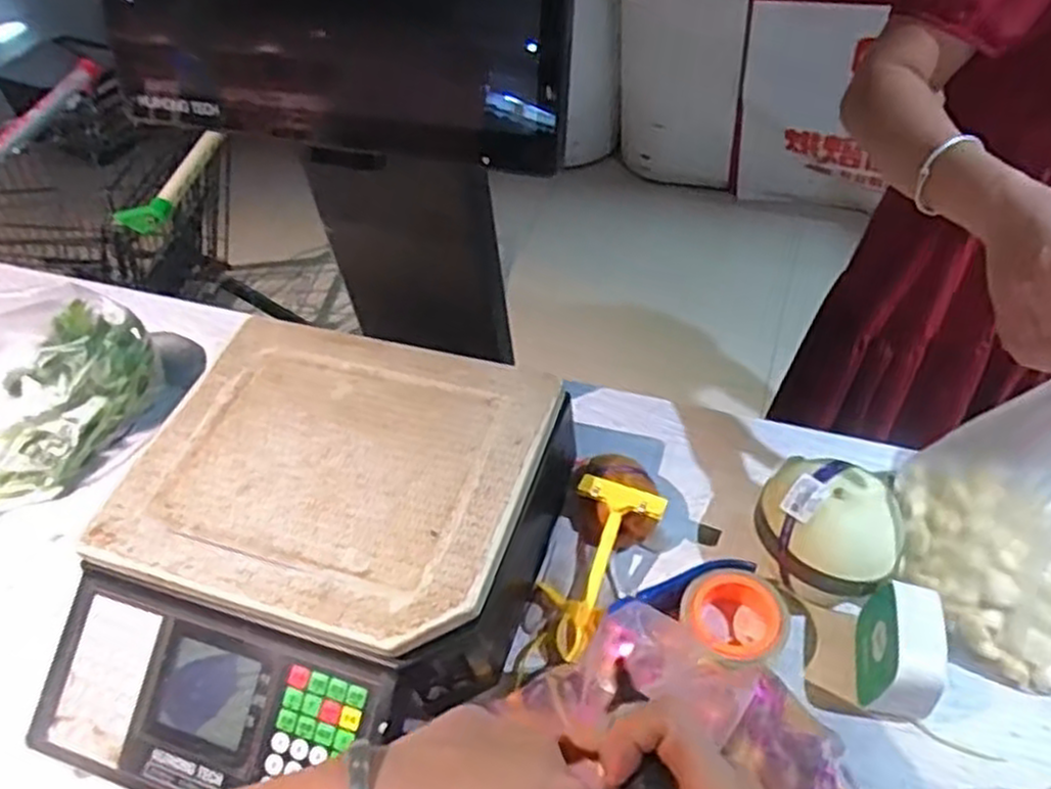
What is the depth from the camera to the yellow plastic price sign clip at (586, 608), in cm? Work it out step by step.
Edge pixels: (657, 494), (559, 659)
True size across the view ≈ 17.8 cm
Size in the image = √((657 - 559)² + (659 - 494)²) = 192 px
Focal length ≈ 780 px
Distance = focal length × true size / size in the image = 780 × 17.8 / 192 = 72.3 cm
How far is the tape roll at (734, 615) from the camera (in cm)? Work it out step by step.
Edge pixels: (678, 615), (791, 615)
True size across the view ≈ 10.1 cm
Size in the image = 791 - 678 = 113 px
Distance = focal length × true size / size in the image = 780 × 10.1 / 113 = 69.7 cm
